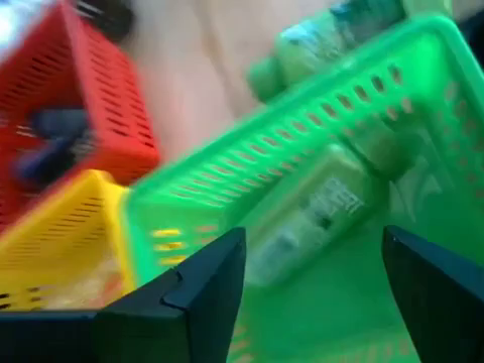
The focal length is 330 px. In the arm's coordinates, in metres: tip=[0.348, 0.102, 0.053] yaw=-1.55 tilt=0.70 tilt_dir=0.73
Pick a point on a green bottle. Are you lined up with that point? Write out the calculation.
Green bottle: pixel (326, 197)
Where the gripper would land, going straight down: (363, 234)
Gap right in the image ~ -0.009 m
Gap up in the image ~ 0.016 m
Image right, in the arm's axes = (cos(yaw), sin(yaw)) = (cos(-1.55), sin(-1.55)) = (0.021, -1.000)
Image up, in the arm's axes = (-sin(yaw), cos(yaw)) = (1.000, 0.021)
Move = gap right * image right + gap up * image up = -0.009 * (0.021, -1.000) + 0.016 * (1.000, 0.021) = (0.016, 0.009) m
Target = tip + move = (0.348, 0.102) + (0.016, 0.009) = (0.364, 0.111) m
Distance to move = sqrt(0.016**2 + 0.009**2) = 0.018 m
Lined up (within 0.02 m)? 0.018 < 0.02, so yes
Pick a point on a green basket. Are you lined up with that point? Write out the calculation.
Green basket: pixel (474, 200)
Where the gripper would land, going straight down: (363, 234)
Gap right in the image ~ 0.047 m
Gap up in the image ~ 0.014 m
Image right, in the arm's axes = (cos(yaw), sin(yaw)) = (cos(-1.55), sin(-1.55)) = (0.021, -1.000)
Image up, in the arm's axes = (-sin(yaw), cos(yaw)) = (1.000, 0.021)
Move = gap right * image right + gap up * image up = 0.047 * (0.021, -1.000) + 0.014 * (1.000, 0.021) = (0.015, -0.047) m
Target = tip + move = (0.348, 0.102) + (0.015, -0.047) = (0.363, 0.055) m
Distance to move = sqrt(0.015**2 + (-0.047)**2) = 0.049 m
Lined up (within 0.02 m)? 0.049 >= 0.02, so no
